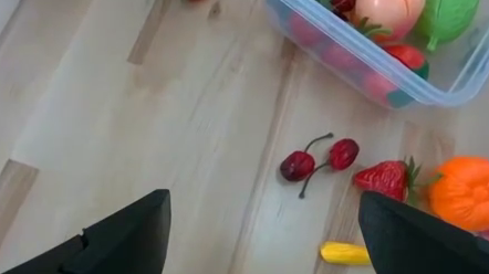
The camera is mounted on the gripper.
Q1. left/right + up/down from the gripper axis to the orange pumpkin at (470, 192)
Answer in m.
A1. Shift 0.145 metres right and 0.056 metres down.

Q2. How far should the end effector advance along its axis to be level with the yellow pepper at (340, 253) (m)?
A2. About 0.104 metres.

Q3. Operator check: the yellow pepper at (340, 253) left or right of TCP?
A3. Right, that's it.

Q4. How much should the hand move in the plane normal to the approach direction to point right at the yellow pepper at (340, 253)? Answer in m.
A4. It's 0.061 metres right and 0.096 metres down.

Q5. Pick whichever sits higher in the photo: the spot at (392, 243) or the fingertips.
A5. The fingertips are higher in the photo.

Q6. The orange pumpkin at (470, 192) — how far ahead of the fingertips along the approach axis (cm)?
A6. Approximately 11.3 centimetres.

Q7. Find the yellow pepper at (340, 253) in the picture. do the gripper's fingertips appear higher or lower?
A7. In the picture, the gripper's fingertips appear higher than the yellow pepper at (340, 253).

